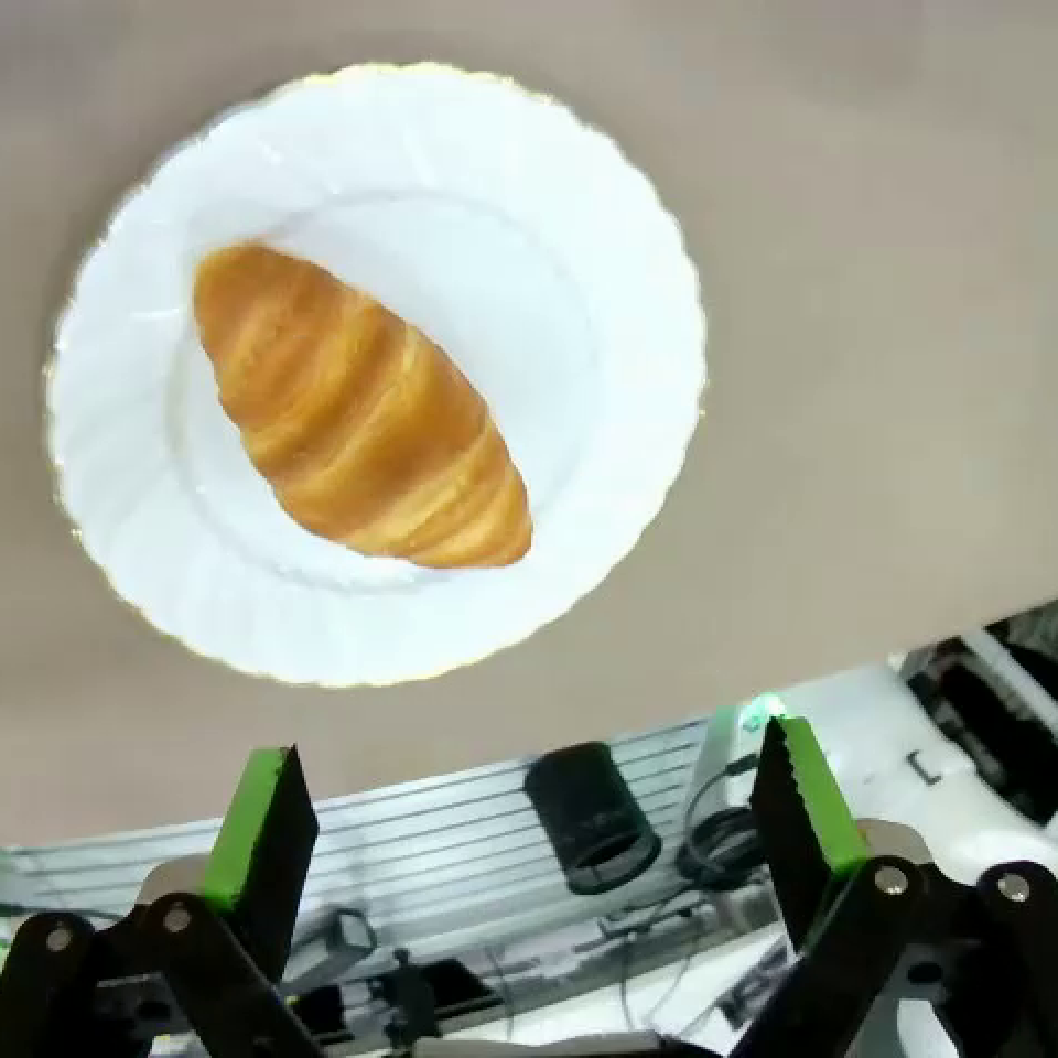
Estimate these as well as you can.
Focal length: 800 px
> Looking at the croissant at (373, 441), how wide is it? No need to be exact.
Around 0.06 m, I'd say.
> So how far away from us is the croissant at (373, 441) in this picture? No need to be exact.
0.22 m or so.
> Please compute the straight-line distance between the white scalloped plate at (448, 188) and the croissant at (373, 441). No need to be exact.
Roughly 0.08 m in a straight line.
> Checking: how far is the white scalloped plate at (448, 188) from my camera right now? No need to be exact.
About 0.22 m.
